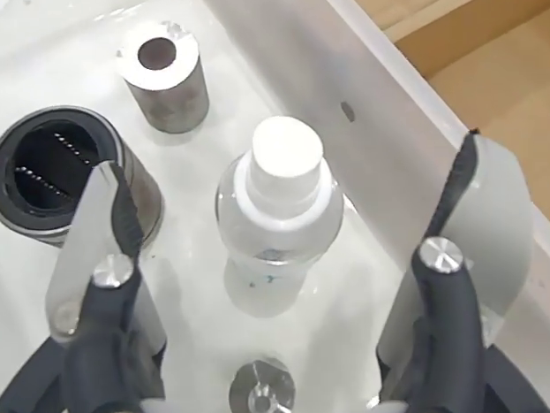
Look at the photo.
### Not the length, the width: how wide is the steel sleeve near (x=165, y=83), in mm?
approx. 34 millimetres

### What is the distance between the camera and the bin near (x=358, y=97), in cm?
approx. 17.2 centimetres

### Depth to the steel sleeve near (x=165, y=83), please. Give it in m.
approx. 0.191 metres

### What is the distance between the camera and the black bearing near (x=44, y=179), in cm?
approx. 17.9 centimetres

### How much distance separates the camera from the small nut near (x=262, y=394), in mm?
approx. 192 millimetres

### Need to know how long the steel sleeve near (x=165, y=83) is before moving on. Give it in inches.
approx. 2.3 inches

